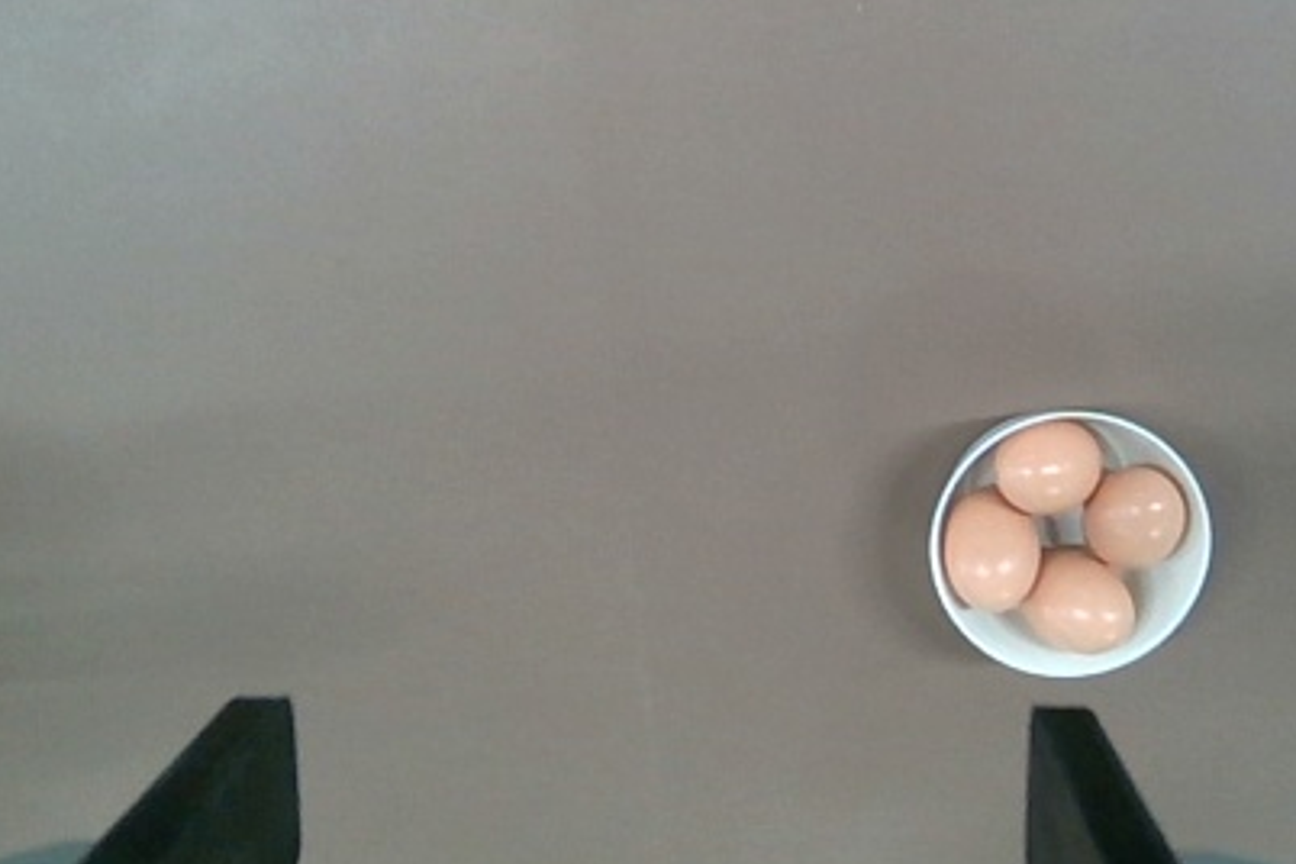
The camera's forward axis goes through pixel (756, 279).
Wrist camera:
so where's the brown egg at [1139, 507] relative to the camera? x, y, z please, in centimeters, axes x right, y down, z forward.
(16.3, 9.7, 52.8)

